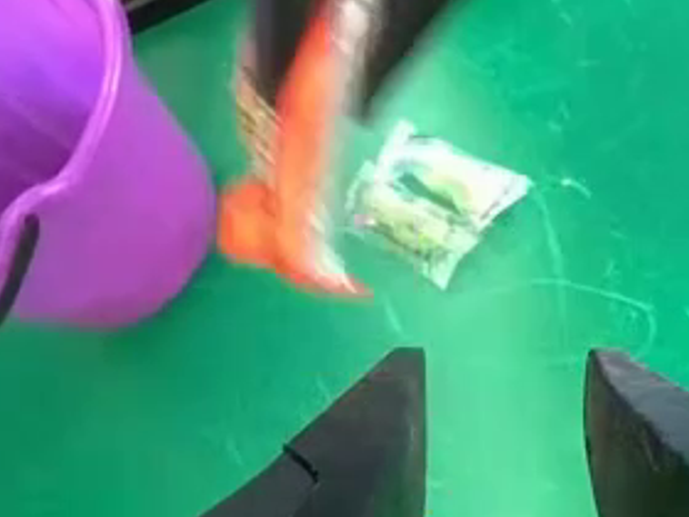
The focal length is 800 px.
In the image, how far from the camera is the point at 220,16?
0.500 m

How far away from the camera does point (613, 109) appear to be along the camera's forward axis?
37.7 cm

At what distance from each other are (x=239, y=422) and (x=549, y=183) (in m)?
0.187

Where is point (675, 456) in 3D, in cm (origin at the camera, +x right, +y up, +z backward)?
(3.1, -1.8, -7.1)

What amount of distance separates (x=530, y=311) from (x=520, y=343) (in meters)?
0.015

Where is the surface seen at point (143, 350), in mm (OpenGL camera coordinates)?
(-101, -47, -427)

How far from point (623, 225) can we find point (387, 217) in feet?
0.372

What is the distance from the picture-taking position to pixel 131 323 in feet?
1.426

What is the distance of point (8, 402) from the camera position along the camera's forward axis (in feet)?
1.468

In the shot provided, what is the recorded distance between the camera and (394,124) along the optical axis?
419 mm

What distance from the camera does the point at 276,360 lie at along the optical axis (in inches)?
15.58

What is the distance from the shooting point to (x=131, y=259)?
374 millimetres

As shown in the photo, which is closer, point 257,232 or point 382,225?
point 257,232

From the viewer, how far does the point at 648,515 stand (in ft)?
0.257

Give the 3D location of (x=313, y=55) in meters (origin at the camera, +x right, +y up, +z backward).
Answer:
(-0.005, 0.036, -0.142)

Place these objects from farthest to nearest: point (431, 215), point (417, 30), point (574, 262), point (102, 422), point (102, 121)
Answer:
point (102, 422), point (431, 215), point (574, 262), point (102, 121), point (417, 30)

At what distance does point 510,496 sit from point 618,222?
131 mm

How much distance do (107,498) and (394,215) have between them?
195mm

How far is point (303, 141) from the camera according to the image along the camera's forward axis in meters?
0.150

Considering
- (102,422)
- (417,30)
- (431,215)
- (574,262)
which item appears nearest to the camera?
(417,30)

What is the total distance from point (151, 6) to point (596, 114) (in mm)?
285

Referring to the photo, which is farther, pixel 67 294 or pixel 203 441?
pixel 203 441

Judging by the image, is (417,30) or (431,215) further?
(431,215)
